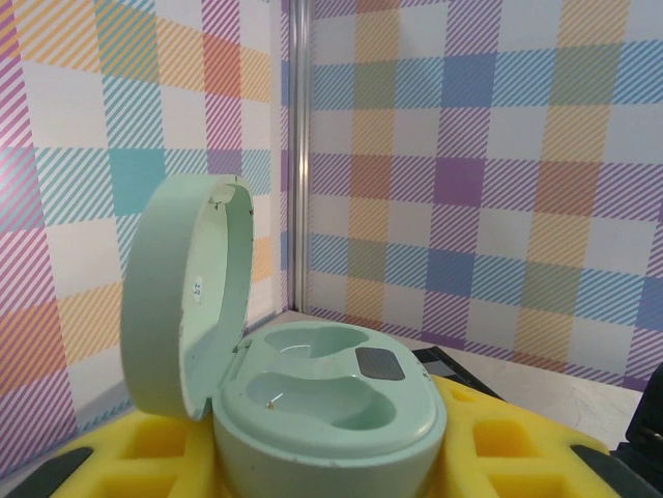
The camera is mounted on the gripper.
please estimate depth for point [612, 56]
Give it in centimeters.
61cm.
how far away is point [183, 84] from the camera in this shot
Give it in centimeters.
61cm.
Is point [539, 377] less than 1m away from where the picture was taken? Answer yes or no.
Yes.
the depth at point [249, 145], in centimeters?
76cm.
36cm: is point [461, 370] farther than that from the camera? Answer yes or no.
Yes.
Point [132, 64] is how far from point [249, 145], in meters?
0.26m.
